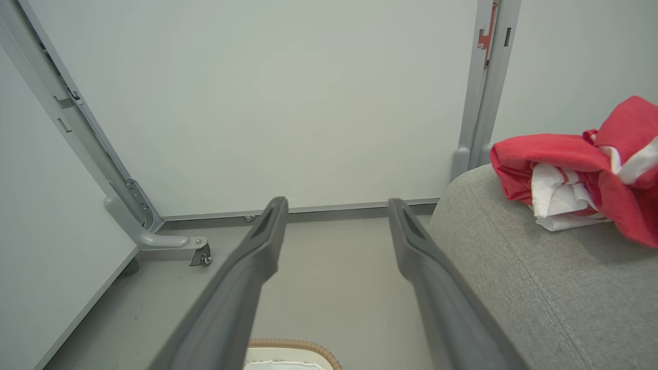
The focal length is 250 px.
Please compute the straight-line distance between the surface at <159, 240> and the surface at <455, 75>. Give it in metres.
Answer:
0.828
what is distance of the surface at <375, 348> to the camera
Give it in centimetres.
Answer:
46.5
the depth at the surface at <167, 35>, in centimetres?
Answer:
49.2
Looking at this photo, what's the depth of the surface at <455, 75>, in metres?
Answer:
0.520
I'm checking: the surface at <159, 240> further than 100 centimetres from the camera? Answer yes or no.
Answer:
no
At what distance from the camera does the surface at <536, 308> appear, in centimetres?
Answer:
20.9
